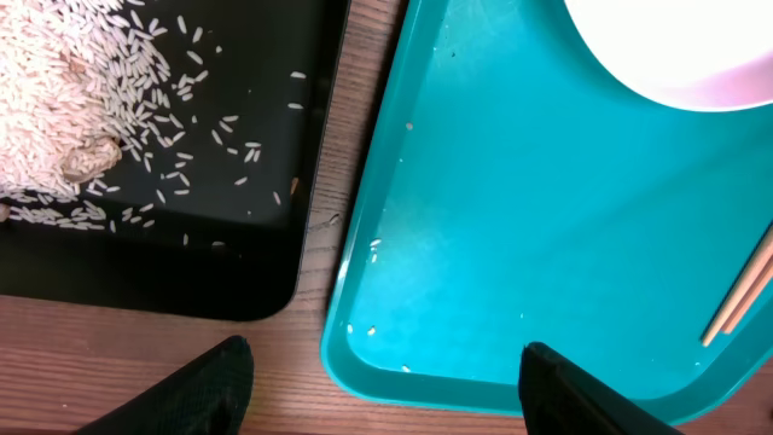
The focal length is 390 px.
**Question:** Distance, please: fingertips to the black tray near (x=129, y=270). A rough figure will do.
**Answer:** The straight-line distance between the gripper tips and the black tray near (x=129, y=270) is 15 cm.

**Question:** which way to nudge the arm for the teal tray near (x=564, y=206), left or right
**Answer:** The teal tray near (x=564, y=206) lies to the gripper's right.

**Question:** Where along the depth axis is the teal tray near (x=564, y=206), counting from the camera? A rough figure will do.
**Answer:** The teal tray near (x=564, y=206) appears at a camera distance of 21 cm.

